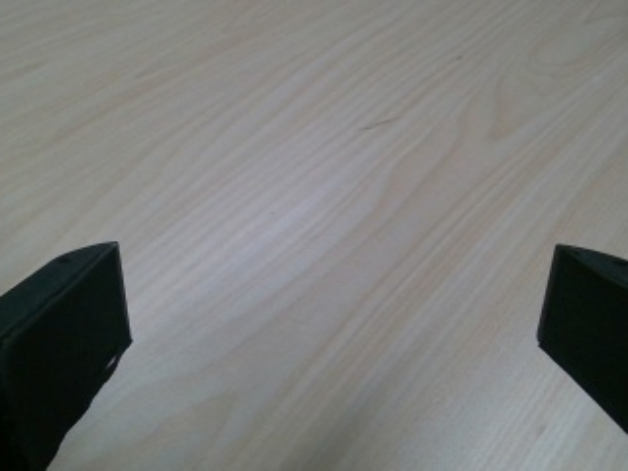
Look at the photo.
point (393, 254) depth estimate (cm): 20.6
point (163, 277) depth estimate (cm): 19.2
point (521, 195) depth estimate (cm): 23.0
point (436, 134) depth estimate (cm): 25.2
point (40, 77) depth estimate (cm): 26.3
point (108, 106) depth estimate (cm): 25.1
